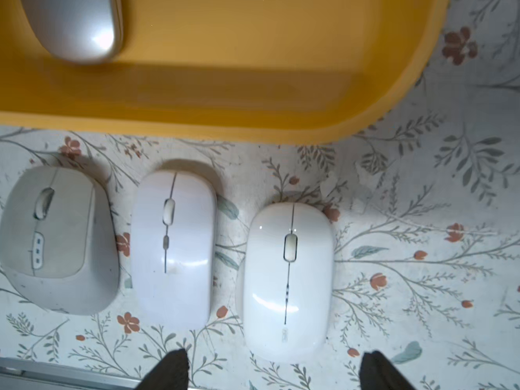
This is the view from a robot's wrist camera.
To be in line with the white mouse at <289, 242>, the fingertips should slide 0.7cm to the right.
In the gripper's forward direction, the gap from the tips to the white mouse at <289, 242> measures 7.9cm.
